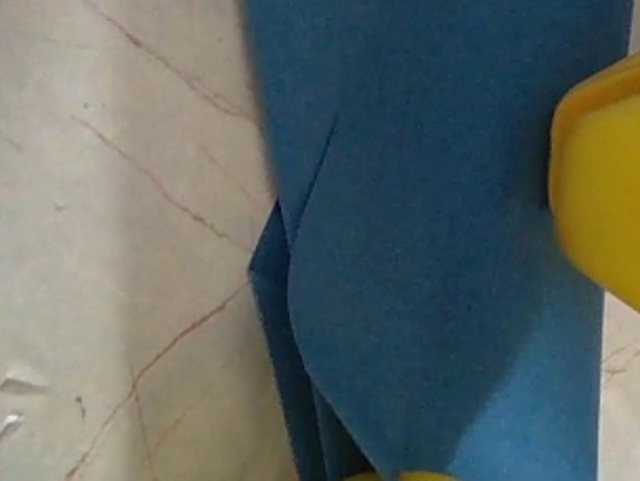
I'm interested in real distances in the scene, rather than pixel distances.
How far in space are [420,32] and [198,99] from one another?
26 mm

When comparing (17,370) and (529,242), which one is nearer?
(17,370)

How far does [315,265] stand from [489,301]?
25mm

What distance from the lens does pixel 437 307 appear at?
0.303 ft

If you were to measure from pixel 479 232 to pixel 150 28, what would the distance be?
0.143 feet

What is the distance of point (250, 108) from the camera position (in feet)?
0.258

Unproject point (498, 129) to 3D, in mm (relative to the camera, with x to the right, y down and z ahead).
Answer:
(21, -13, 94)

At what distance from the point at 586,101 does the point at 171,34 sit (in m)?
0.046

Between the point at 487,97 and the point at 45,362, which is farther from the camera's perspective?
the point at 487,97

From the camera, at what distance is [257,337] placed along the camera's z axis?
0.083 metres

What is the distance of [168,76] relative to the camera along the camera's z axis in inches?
2.89

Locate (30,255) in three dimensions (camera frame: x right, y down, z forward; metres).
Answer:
(-0.023, 0.001, 0.069)

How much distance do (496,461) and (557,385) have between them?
1.3 cm

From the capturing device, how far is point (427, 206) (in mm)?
90

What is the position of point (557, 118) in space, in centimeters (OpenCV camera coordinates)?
(2.7, -1.4, 9.2)

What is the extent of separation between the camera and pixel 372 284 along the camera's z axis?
8.7 cm

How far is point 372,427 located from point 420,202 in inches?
0.97

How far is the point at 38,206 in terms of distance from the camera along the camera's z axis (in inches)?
2.70

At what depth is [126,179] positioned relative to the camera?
0.073 meters

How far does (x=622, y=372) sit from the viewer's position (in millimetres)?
122
